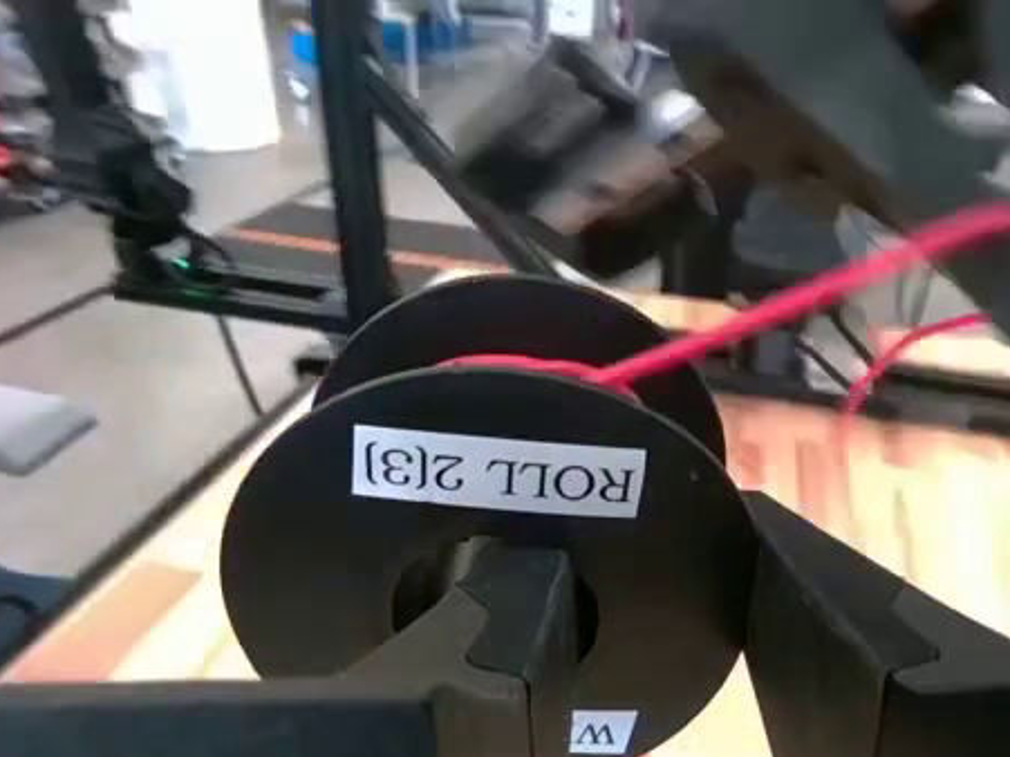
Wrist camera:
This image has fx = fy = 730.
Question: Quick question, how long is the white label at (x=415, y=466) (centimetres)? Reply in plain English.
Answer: Roughly 3.4 centimetres at its longest.

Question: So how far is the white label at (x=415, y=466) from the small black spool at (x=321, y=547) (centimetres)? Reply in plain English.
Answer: Looks like 1.7 centimetres.

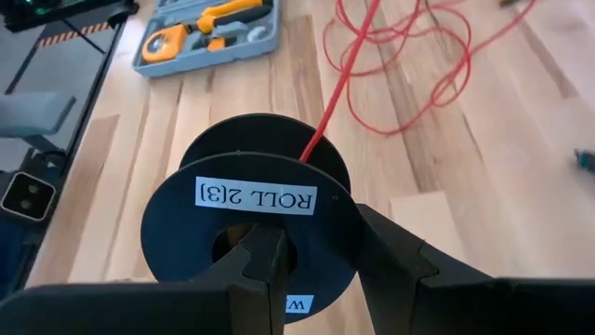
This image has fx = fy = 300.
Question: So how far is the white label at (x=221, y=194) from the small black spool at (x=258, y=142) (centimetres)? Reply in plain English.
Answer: Looks like 2.6 centimetres.

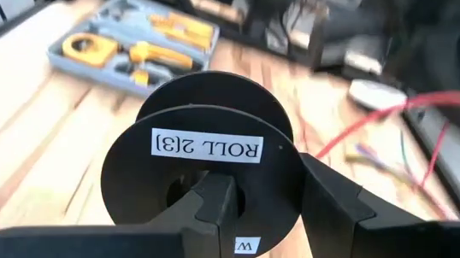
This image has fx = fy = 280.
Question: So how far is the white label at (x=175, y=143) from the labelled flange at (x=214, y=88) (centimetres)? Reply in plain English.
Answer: Looks like 2.9 centimetres.

